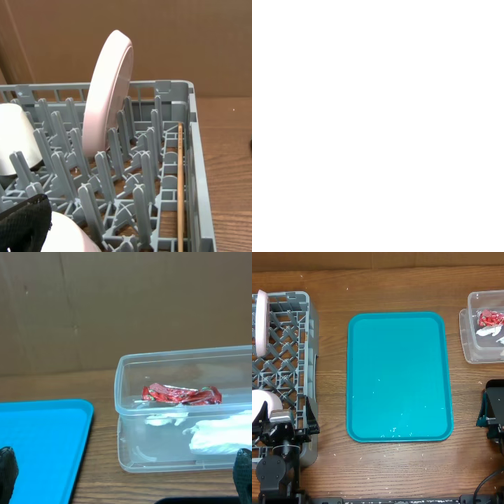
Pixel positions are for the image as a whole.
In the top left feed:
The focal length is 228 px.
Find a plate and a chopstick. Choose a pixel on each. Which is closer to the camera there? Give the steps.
Plate: at (106, 87), depth ≈ 25.3 cm
Chopstick: at (180, 182), depth ≈ 30.0 cm
Depths: 25.3 < 30.0
Answer: plate
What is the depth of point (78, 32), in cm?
58.6
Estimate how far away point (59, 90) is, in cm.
46.2
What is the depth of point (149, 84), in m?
0.433
